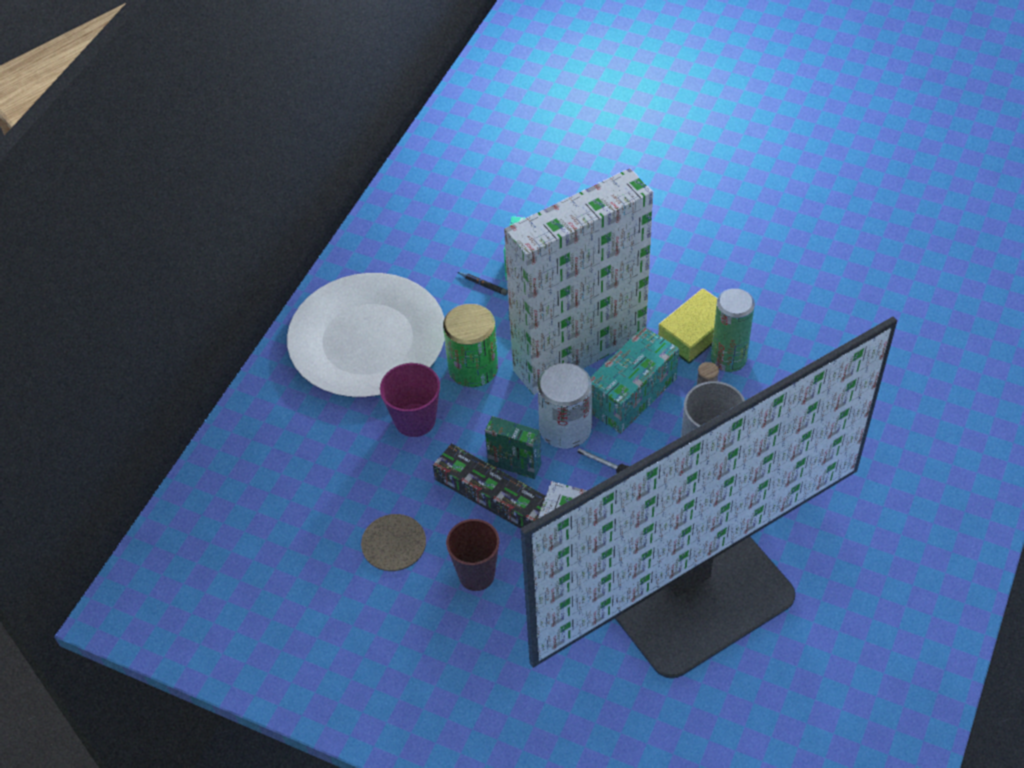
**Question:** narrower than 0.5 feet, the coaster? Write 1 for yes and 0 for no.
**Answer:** 1

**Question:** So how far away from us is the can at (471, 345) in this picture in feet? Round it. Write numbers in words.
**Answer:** seven feet

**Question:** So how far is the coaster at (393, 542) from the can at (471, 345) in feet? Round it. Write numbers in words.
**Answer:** one foot

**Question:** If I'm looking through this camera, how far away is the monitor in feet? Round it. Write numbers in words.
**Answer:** six feet

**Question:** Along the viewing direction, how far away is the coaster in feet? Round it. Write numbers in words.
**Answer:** seven feet

